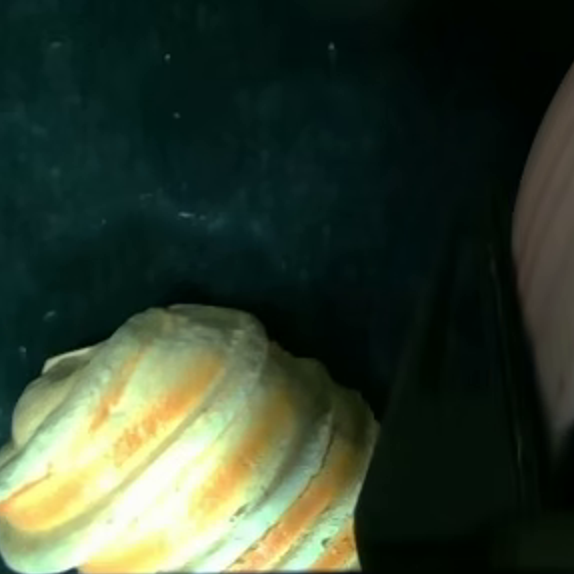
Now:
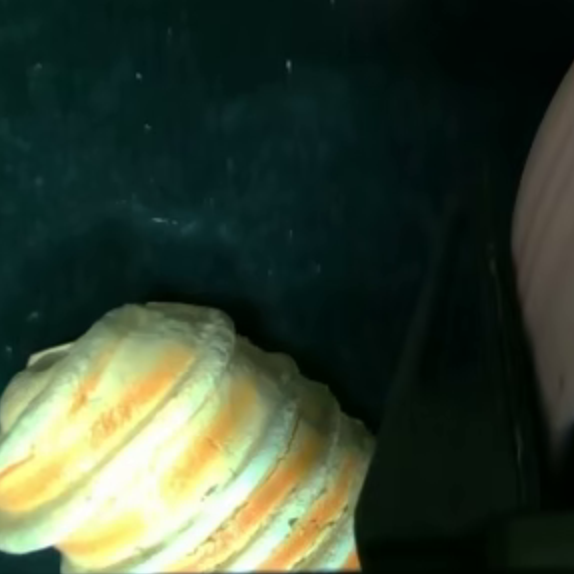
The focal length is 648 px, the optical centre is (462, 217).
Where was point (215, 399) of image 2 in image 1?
[246, 413]
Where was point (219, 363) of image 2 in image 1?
[250, 373]
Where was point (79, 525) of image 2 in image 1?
[100, 547]
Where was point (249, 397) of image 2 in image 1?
[281, 410]
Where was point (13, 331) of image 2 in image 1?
[27, 331]
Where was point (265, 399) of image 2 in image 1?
[297, 411]
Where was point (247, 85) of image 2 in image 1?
[285, 69]
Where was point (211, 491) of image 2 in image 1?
[240, 511]
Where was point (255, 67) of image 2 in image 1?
[294, 49]
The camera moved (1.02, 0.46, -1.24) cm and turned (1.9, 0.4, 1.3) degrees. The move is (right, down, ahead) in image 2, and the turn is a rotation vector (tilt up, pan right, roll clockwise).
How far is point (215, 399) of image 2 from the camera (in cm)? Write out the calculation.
Match in image 1: (246, 413)
Lens distortion: small
With the camera's turn undone = (246, 413) rotated by (-1.9, -0.4, -1.3) degrees = (243, 442)
Shift in y = 442 - 399 = 43 px
Pixels from centre = 442 - 217 = 225 px
Depth = (focal length · move down - pixels from centre · move ahead) / shift = (648 · 0.46 - 225 · (-1.24)) / 43 = (298.08 - (-279)) / 43 = 577.08 / 43 = 13.4 cm
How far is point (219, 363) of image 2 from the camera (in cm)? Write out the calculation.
Match in image 1: (250, 373)
Lens distortion: small
With the camera's turn undone = (250, 373) rotated by (-1.9, -0.4, -1.3) degrees = (247, 401)
Shift in y = 401 - 363 = 38 px
Pixels from centre = 401 - 217 = 184 px
Depth = (focal length · move down - pixels from centre · move ahead) / shift = (648 · 0.46 - 184 · (-1.24)) / 38 = (298.08 - (-228.16)) / 38 = 526.24 / 38 = 13.8 cm
